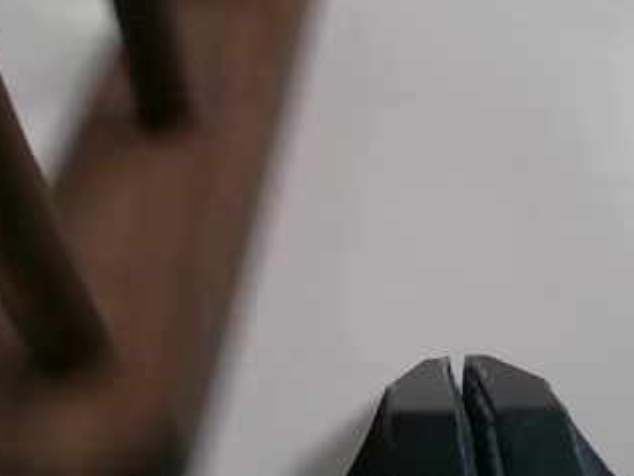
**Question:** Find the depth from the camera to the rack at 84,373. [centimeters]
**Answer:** ~9.1 centimeters

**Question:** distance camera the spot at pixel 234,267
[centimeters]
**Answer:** ~11.2 centimeters

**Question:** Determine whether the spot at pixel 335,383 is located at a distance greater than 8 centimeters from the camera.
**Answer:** yes

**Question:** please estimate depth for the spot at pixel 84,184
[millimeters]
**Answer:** ~110 millimeters

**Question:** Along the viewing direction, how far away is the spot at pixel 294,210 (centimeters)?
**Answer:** ~12.2 centimeters

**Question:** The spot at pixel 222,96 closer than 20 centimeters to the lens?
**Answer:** yes

